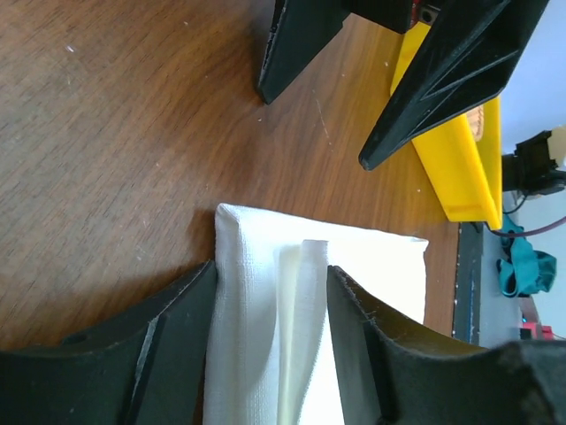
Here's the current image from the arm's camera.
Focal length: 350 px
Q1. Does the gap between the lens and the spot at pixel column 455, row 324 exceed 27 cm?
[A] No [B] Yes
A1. [B]

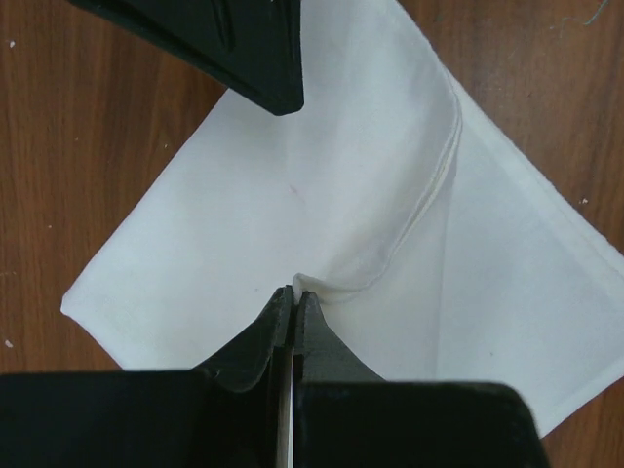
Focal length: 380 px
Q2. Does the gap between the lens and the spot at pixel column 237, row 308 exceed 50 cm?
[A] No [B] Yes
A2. [A]

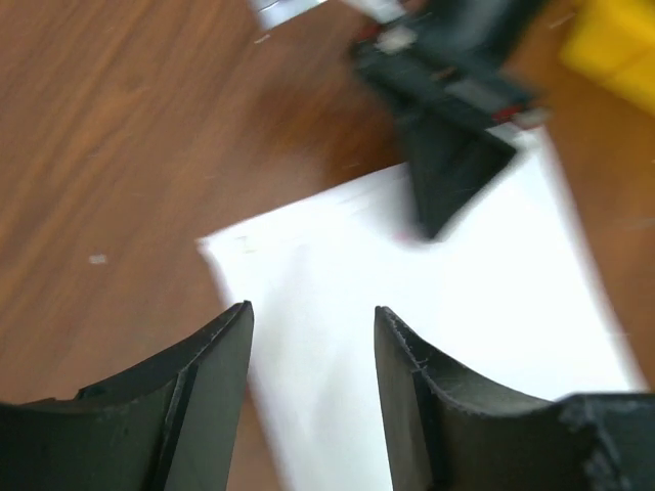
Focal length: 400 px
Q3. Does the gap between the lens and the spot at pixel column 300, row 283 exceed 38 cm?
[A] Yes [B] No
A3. [B]

